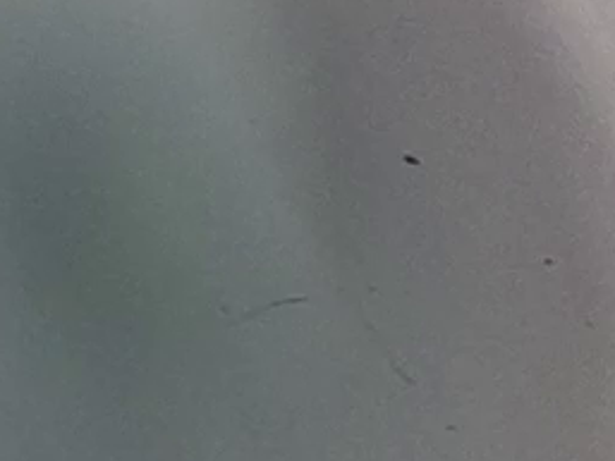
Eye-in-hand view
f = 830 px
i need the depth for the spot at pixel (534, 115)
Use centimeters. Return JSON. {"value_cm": 12.3}
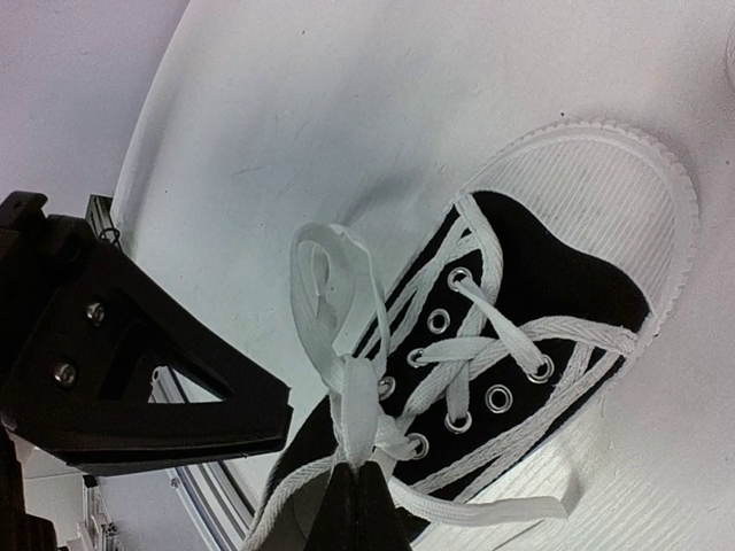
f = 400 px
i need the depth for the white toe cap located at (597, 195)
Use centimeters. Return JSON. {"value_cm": 10.3}
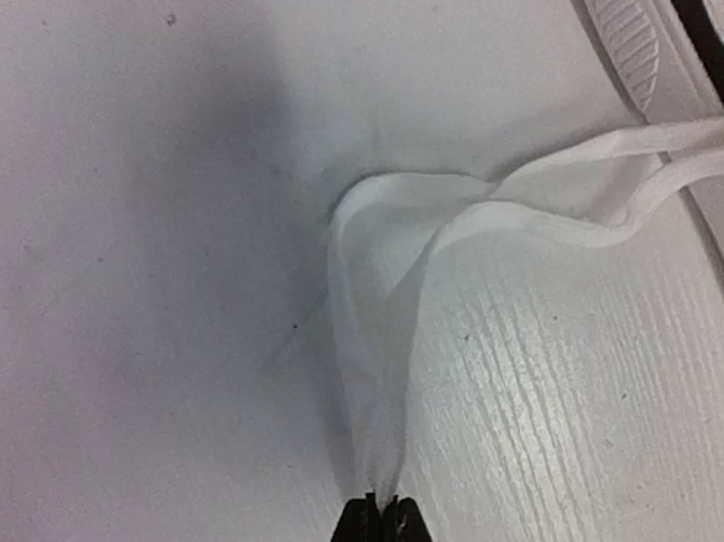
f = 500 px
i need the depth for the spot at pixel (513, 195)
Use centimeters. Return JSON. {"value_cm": 15.3}
